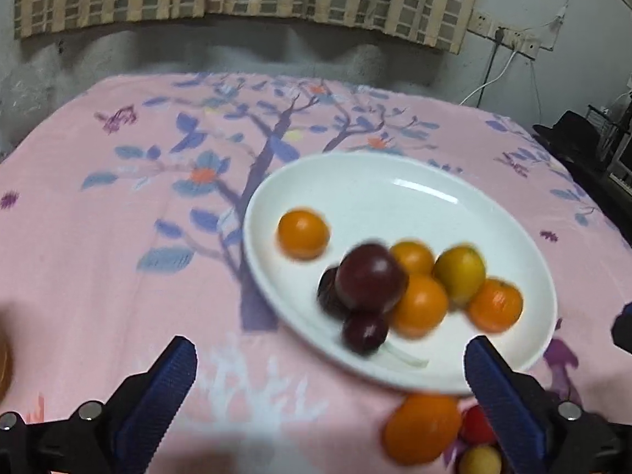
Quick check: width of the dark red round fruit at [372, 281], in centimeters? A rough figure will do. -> 4 centimeters
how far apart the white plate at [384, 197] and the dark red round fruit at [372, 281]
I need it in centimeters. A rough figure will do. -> 17 centimeters
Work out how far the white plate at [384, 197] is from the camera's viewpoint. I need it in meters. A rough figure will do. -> 0.33 meters
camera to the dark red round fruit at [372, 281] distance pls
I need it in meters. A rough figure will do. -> 0.17 meters
